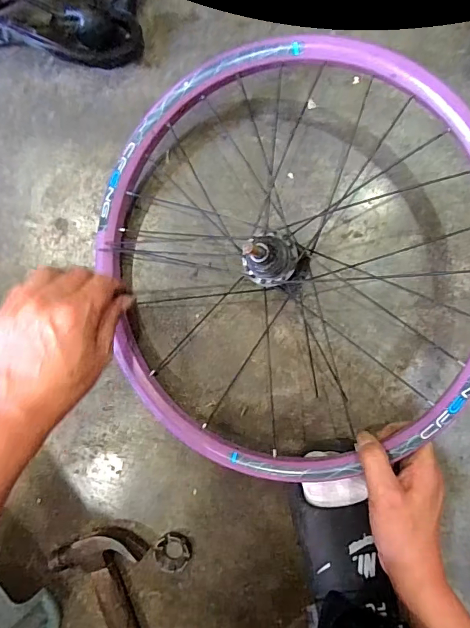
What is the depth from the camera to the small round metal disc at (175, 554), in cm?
47.8
